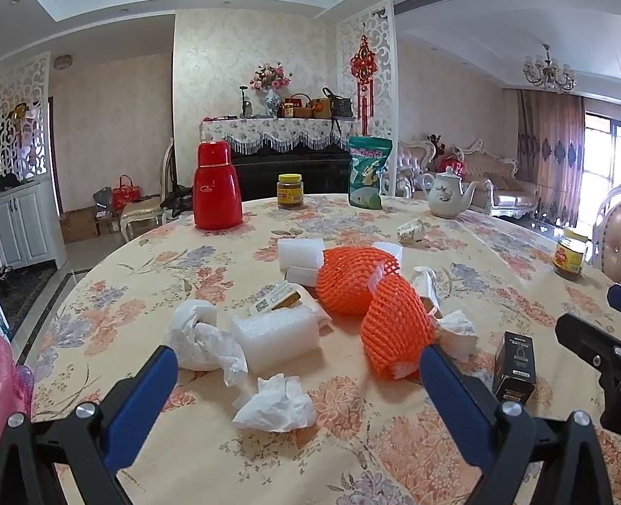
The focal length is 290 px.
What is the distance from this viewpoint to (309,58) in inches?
106.90

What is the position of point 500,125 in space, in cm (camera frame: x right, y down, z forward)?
(363.4, -246.7, 435.6)

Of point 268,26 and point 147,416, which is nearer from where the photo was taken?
point 147,416

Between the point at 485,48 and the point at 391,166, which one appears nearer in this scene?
the point at 391,166

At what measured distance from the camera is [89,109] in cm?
278.3

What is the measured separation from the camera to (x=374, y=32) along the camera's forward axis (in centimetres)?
223.1

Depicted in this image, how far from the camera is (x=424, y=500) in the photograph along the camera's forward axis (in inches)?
5.74

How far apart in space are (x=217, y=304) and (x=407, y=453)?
1.064 ft

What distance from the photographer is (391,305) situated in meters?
0.300

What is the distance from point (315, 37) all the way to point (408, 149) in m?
1.795

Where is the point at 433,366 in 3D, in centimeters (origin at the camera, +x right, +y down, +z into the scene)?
(4.8, 4.3, 10.0)

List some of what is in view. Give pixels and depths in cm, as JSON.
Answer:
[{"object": "white teapot", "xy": [446, 195], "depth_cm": 86.5}, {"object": "green snack bag", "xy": [366, 172], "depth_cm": 93.9}, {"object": "black box", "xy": [514, 364], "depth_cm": 22.7}, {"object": "red thermos", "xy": [217, 193], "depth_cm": 72.9}]

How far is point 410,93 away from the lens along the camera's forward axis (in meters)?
3.425

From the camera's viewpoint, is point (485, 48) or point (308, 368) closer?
point (308, 368)

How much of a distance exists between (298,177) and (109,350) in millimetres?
772

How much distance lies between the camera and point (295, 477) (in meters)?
0.173

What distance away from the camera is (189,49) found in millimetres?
2167

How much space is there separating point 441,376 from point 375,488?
148mm
